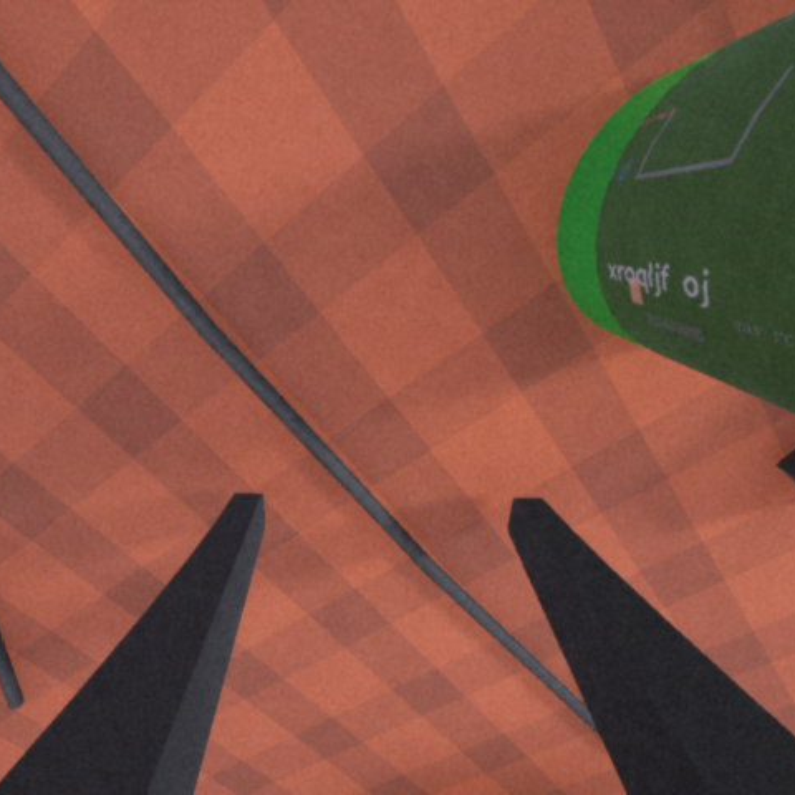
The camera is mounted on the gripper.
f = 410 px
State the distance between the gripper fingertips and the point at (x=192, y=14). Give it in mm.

103

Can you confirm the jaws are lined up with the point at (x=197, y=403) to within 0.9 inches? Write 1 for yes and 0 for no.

0

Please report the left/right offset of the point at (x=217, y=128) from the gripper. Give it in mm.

left 33

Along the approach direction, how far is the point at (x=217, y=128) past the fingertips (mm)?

5

